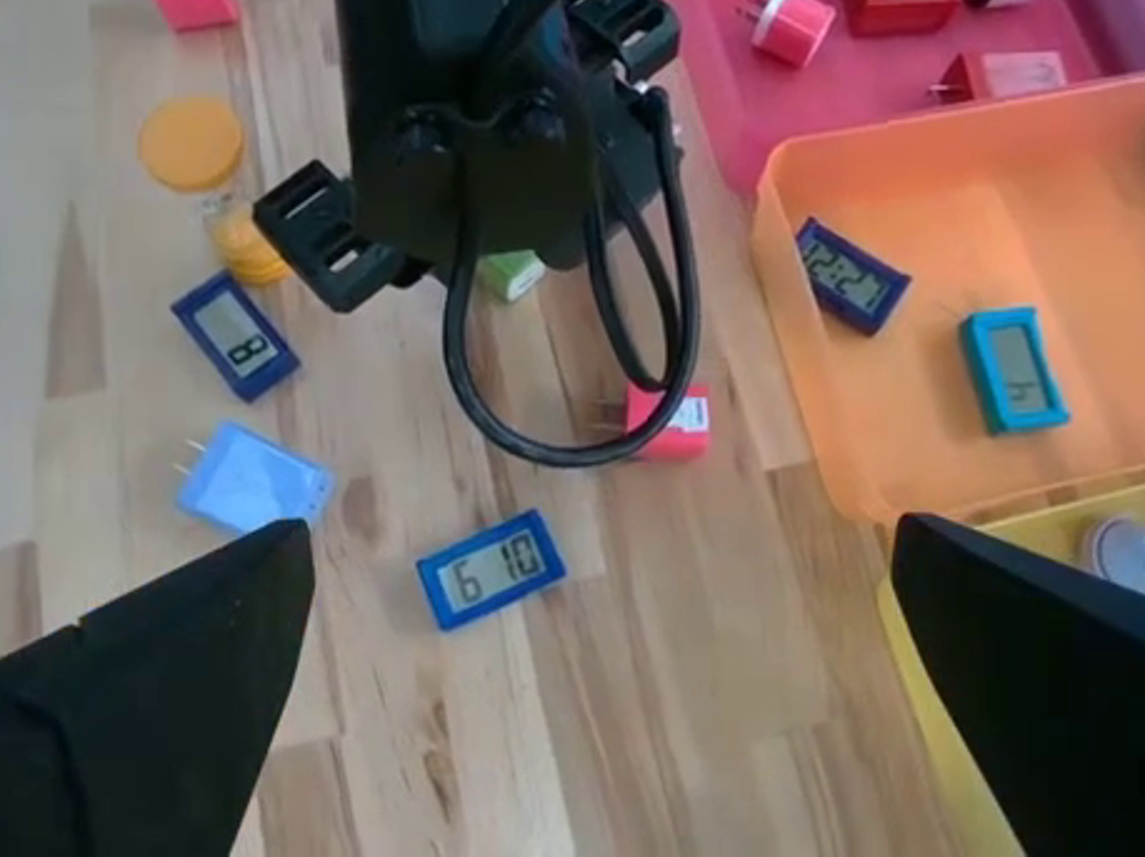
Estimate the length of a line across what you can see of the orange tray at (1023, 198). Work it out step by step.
True size ≈ 19.1 cm
Edge pixels: (1015, 101), (1086, 479)
Size in pixels = √((1086 − 1015)² + (479 − 101)²) = 385 px
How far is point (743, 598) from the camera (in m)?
0.384
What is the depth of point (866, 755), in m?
0.363
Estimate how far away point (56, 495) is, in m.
0.394
